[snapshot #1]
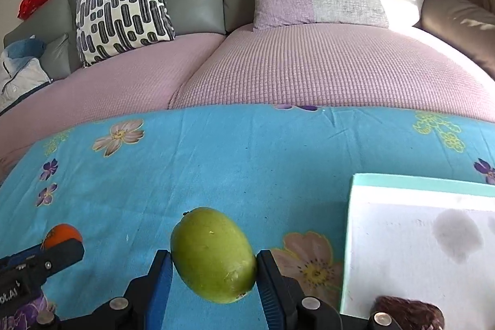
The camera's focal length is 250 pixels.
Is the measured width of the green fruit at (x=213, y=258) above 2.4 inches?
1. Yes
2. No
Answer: 2
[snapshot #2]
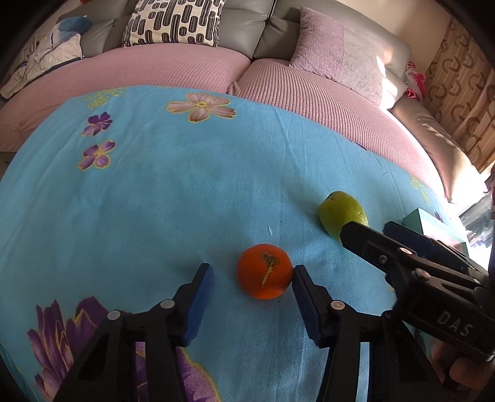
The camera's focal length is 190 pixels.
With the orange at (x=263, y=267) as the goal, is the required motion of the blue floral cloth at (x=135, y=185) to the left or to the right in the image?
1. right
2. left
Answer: 1
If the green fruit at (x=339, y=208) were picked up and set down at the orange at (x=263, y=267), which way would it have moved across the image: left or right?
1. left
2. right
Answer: 1
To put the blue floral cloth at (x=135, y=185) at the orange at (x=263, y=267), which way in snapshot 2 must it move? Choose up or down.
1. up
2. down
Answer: 2
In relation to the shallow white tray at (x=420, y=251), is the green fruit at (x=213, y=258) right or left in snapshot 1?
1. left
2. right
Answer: 1
